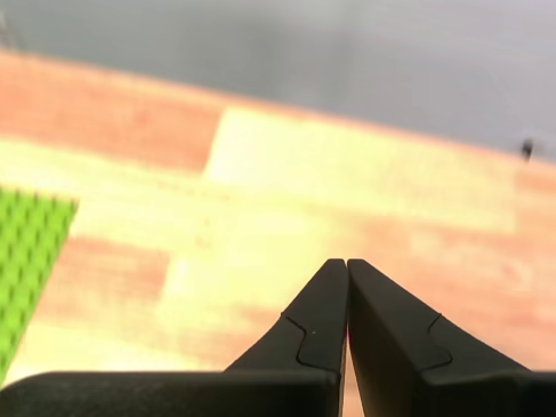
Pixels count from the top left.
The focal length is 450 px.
Question: What's the camera's distance to the surface at 190,278 (cm)? A rough figure will do. Answer in JSON.
Answer: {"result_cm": 38}

Question: More than 27 cm between the camera and the surface at 140,149? Answer in JSON.
Answer: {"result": true}

Question: Please tell me the depth of the surface at 281,159 as seen from the camera. I need it in cm. A rough figure will do. Answer in JSON.
Answer: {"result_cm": 43}

Question: Depth-wise, which is further back, the surface at 202,27 or the surface at 8,99? Answer in JSON.
Answer: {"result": "surface at 202,27"}

